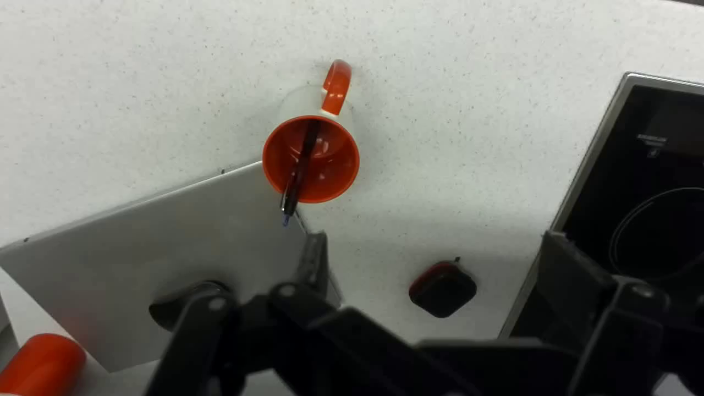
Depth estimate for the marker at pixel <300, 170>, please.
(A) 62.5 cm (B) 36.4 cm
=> (B) 36.4 cm
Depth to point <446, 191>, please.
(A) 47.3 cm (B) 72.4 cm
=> (A) 47.3 cm
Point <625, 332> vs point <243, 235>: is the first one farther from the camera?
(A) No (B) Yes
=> (A) No
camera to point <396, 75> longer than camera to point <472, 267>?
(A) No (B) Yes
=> (A) No
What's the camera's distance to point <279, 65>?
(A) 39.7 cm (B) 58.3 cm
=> (A) 39.7 cm
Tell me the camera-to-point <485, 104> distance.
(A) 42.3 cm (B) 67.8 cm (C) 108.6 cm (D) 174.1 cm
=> (A) 42.3 cm
